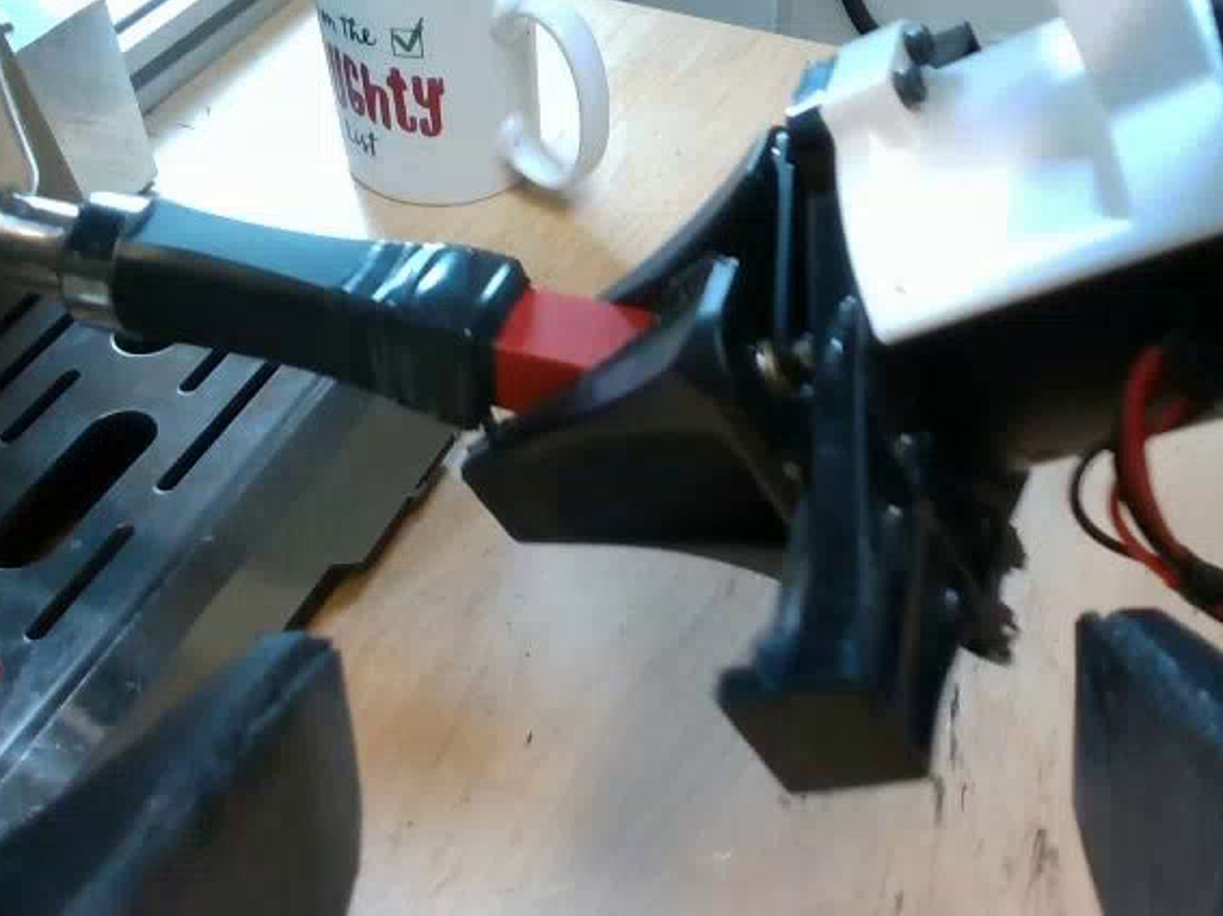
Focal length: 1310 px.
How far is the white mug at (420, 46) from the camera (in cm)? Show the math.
Physical size ≈ 9.9 cm
Opposite edges: (329, 64), (579, 17)
Apparent size = √((579 - 329)² + (64 - 17)²) = 254 px
Depth = focal length × physical size / apparent size = 1310 × 9.9 / 254 = 51.1 cm
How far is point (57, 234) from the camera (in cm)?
24.1
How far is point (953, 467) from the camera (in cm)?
19.6
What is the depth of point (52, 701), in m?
0.29
